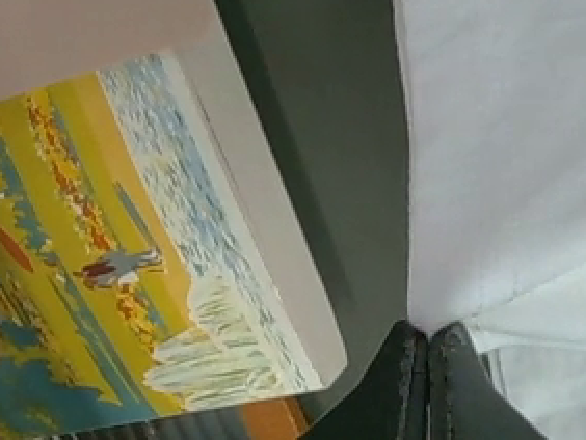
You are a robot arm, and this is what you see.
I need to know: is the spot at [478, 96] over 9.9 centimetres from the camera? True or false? true
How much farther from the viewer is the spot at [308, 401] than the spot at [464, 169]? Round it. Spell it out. eight centimetres
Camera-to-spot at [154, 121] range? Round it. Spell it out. twenty-four centimetres
